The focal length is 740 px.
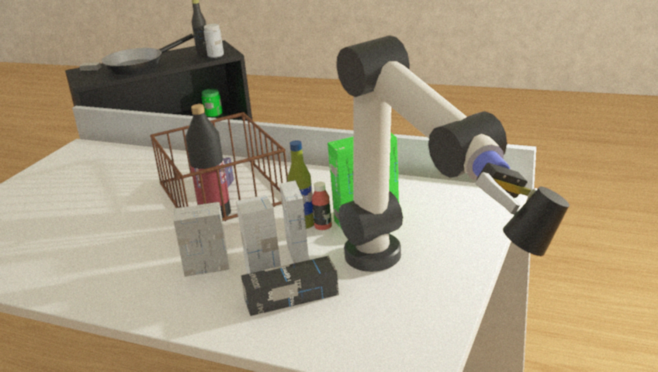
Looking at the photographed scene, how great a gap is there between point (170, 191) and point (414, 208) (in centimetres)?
68.5

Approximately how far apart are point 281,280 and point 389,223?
28.5 centimetres

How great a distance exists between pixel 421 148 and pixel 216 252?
70.0cm

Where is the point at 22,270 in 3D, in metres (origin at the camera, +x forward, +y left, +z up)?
(1.839, 0.759, -0.209)

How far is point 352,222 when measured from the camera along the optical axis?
1.682 m

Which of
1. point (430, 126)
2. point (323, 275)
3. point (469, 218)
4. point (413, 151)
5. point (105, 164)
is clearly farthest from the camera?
point (105, 164)

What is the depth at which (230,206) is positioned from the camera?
2055mm

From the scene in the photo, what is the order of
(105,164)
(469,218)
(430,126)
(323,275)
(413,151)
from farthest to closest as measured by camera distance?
(105,164)
(413,151)
(469,218)
(323,275)
(430,126)

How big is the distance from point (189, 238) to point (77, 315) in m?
0.297

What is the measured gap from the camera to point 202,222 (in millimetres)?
1699

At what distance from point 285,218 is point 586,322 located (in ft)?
4.867

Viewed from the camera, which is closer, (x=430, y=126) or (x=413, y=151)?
(x=430, y=126)

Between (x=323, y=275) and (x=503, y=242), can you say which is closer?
(x=323, y=275)

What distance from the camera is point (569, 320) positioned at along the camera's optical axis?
2740 mm

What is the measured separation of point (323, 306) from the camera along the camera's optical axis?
1607 mm

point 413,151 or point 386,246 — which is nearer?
point 386,246

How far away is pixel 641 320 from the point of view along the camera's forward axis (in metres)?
2.708

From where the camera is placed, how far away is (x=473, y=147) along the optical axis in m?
1.370

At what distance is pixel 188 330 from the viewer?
156.8cm

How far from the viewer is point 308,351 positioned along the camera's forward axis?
58.15 inches

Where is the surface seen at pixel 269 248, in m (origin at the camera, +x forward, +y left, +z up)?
(1.653, 0.132, -0.139)

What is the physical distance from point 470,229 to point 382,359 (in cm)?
53.3

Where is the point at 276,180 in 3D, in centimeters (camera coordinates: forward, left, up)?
(211.1, 14.9, 1.4)
